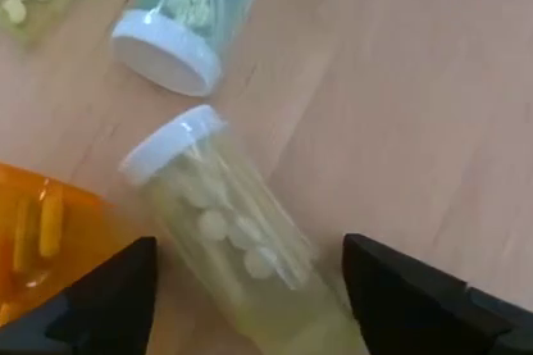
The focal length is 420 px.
How far laterally do the gripper fingers have to travel to be aligned with the pale yellow-green bottle at (235, 241) in millimetres?
Roughly 6 millimetres to the left for the pale yellow-green bottle at (235, 241).
How far do you have to raise or lower the gripper, in its own frame, to point straight at the pale yellow-green bottle at (235, 241) in millimetres?
Should be 12 millimetres up.
